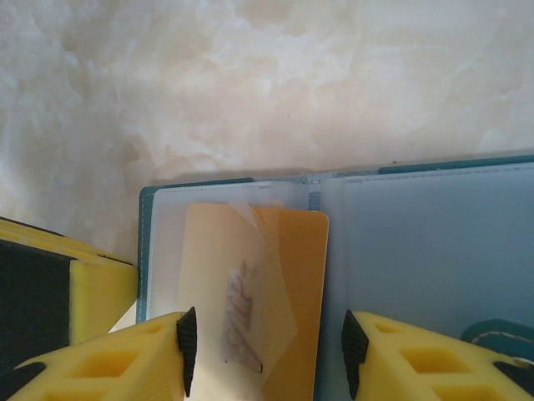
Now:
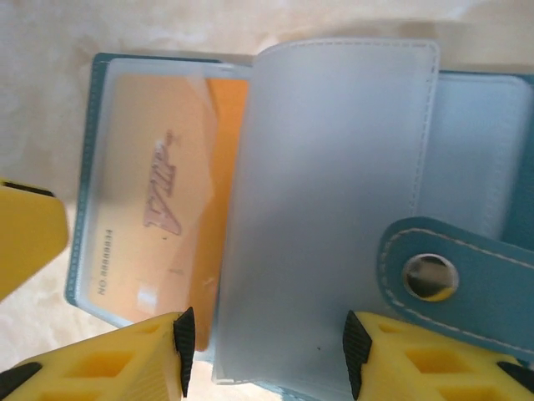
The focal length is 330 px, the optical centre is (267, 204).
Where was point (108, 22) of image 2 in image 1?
[159, 128]
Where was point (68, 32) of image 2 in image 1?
[123, 128]
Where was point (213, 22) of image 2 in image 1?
[250, 150]
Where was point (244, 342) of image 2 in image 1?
out of view
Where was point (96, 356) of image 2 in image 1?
on the gripper
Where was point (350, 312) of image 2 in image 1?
on the gripper
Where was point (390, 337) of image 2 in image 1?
on the gripper
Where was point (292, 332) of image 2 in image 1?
out of view
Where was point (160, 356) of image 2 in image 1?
on the gripper
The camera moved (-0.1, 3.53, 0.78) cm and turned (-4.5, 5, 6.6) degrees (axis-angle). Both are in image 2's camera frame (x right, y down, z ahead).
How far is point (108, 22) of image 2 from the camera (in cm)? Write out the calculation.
Same point in image 1: (159, 128)
Lens distortion: small
With the camera's turn undone = (159, 128) rotated by (4.5, -5, -6.6) degrees = (113, 112)
Parallax in y = 112 − 22 = 90 px
Pixels from centre = 112 − 204 = -92 px
Depth = (focal length × move down − pixels from centre × move ahead) ÷ parallax = (330 × 3.53 − (-92) × 0.78) ÷ 90 = (1164.9 − (-71.76)) ÷ 90 = 1236.66 ÷ 90 = 13.7 cm
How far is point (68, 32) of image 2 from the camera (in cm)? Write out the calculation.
Same point in image 1: (123, 128)
Lens distortion: small
With the camera's turn undone = (123, 128) rotated by (4.5, -5, -6.6) degrees = (74, 116)
Parallax in y = 116 − 32 = 84 px
Pixels from centre = 116 − 204 = -88 px
Depth = (focal length × move down − pixels from centre × move ahead) ÷ parallax = (330 × 3.53 − (-88) × 0.78) ÷ 84 = (1164.9 − (-68.64)) ÷ 84 = 1233.54 ÷ 84 = 14.7 cm
